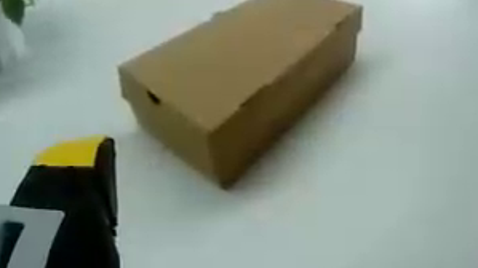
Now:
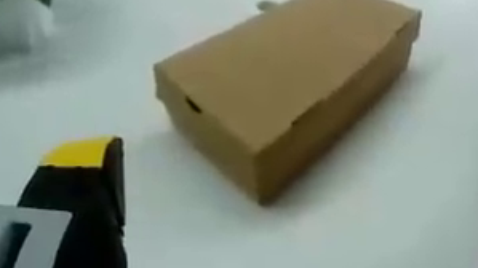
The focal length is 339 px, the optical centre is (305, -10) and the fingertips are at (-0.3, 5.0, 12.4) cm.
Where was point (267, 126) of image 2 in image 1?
[219, 109]
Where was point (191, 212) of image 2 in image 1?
[159, 200]
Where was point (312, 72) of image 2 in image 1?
[258, 61]
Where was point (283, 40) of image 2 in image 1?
[232, 38]
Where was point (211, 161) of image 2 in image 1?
[176, 153]
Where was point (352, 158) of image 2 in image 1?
[306, 142]
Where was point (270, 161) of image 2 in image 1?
[226, 143]
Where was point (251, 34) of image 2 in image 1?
[203, 35]
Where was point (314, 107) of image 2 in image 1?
[261, 91]
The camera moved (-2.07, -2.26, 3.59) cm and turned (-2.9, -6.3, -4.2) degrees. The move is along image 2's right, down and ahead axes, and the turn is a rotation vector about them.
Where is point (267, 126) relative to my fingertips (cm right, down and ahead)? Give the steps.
Same point in image 1: (219, 109)
Lens distortion: noticeable, but triangulation still works here
Without the rotation = (219, 109) rotated by (2.9, 6.3, 4.2) degrees = (251, 83)
Shift in y = 83 - 126 = -43 px
Pixels from centre = 83 - (-10) = 93 px
Depth = (focal length × move down - pixels from centre × move ahead) / shift = (339 × (-2.26) - 93 × 3.59) / (-43) = (-766.14 - 333.87) / (-43) = -1100.01 / (-43) = 25.6 cm
Right of the camera ≈ -3.1 cm
Down from the camera ≈ 10.9 cm
Offset = (right, down, depth) - fingertips = (-3.1, 10.9, 25.6) - (-0.3, 5.0, 12.4) = (-2.8, 5.9, 13.2) cm
Is that point where the fingertips would close? no
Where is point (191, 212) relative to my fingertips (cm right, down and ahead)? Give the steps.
Same point in image 1: (159, 200)
Lens distortion: too large to triangulate
Depth by eye ≈ 25.0 cm
Right of the camera ≈ -10.6 cm
Down from the camera ≈ 20.6 cm
Offset = (right, down, depth) - fingertips = (-10.6, 20.6, 25.0) - (-0.3, 5.0, 12.4) = (-10.3, 15.6, 12.6) cm
Is that point where the fingertips would close? no
